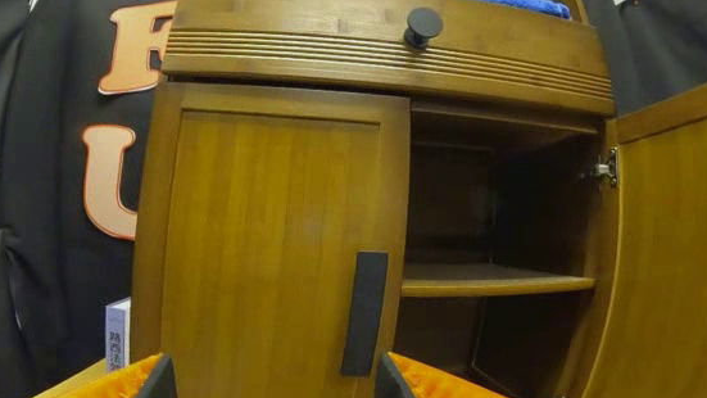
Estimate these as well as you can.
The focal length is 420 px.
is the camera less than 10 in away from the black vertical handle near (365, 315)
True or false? false
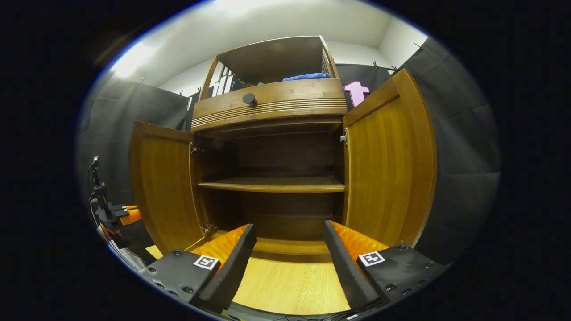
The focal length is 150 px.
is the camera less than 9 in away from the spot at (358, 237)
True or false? true
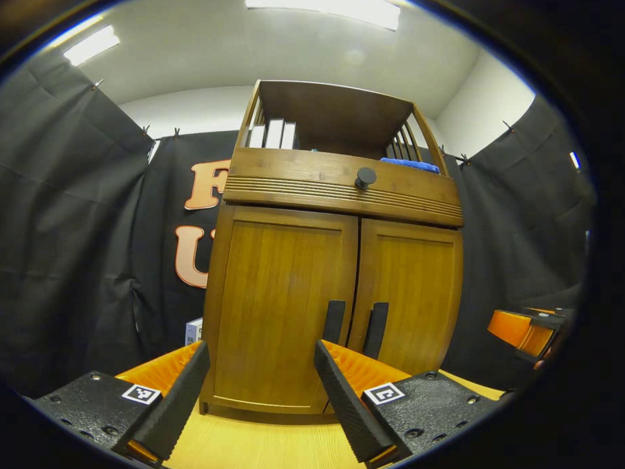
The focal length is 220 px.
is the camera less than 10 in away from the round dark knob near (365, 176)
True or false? false
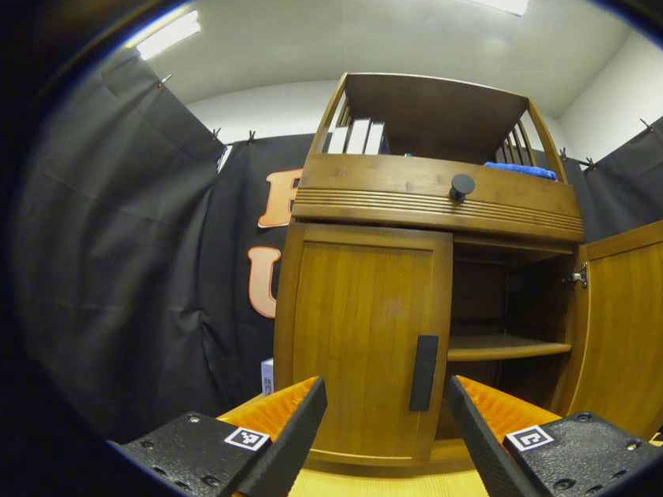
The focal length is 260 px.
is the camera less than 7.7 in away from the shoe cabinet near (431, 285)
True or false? false
